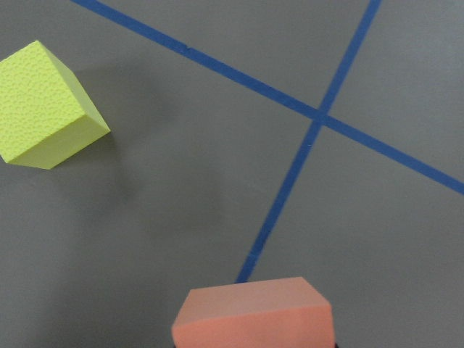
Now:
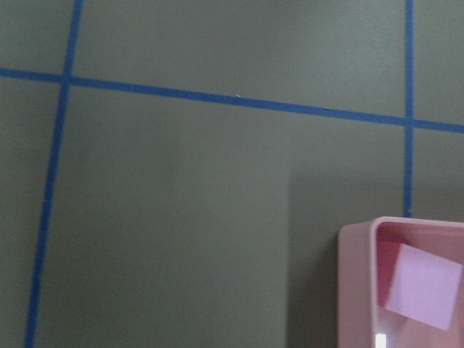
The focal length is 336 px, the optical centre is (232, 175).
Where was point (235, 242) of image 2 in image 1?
out of view
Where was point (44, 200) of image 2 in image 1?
[251, 255]
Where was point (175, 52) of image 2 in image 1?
[451, 121]
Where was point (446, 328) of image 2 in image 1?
out of view
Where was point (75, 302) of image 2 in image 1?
out of view
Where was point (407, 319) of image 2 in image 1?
out of view
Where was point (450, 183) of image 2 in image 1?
out of view
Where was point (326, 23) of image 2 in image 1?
out of view
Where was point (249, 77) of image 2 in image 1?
out of view
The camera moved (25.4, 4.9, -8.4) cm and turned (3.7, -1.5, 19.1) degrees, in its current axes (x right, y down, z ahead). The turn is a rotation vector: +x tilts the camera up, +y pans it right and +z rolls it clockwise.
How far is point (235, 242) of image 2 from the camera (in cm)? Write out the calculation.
In image 1: out of view, so can't triangulate
Estimated depth ≈ 37.4 cm
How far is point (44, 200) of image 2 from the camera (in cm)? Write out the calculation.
In image 1: (251, 255)
Lens distortion: small
Without the rotation = (251, 255) rotated by (-3.7, 1.5, -19.1) degrees = (289, 266)
Parallax in x = 289 - 44 = 245 px
Pixels from centre = 289 - 232 = 57 px
Depth = (focal length × move right - pixels from centre × move ahead) / parallax = (336 × 25.4 - 57 × (-8.4)) / 245 = (8534.4 - (-478.8)) / 245 = 9013.2 / 245 = 36.8 cm
